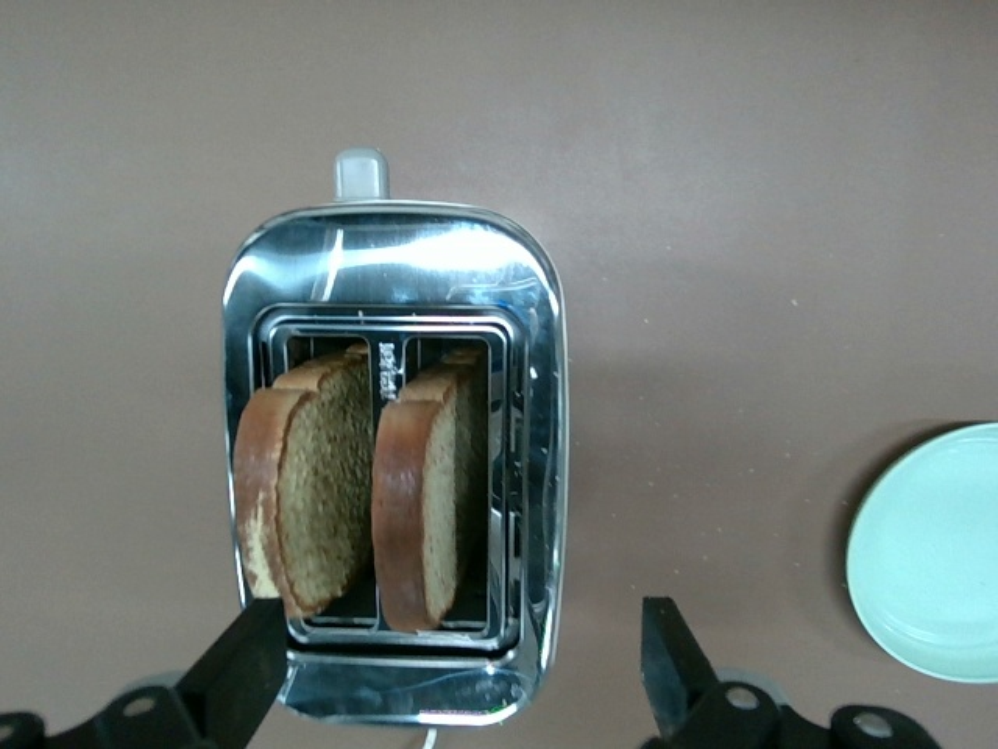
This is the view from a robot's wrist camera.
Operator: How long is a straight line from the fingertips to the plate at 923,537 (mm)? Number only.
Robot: 431
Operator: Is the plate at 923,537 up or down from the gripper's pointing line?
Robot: down
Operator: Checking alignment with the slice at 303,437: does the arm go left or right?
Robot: left
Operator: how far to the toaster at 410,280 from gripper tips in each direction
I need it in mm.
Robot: left 29; up 96; forward 96
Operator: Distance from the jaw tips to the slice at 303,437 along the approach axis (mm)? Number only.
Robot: 80
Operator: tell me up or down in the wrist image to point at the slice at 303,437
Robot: up
